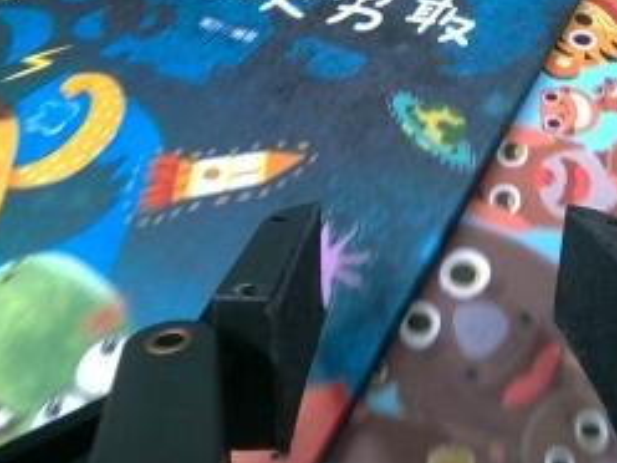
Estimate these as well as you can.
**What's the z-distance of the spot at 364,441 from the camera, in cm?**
10.9 cm

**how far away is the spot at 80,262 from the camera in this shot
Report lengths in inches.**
5.4 in

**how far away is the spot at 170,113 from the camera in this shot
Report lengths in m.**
0.158 m

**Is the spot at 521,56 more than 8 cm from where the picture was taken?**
yes

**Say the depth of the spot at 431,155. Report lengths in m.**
0.130 m

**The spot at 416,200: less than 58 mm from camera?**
no

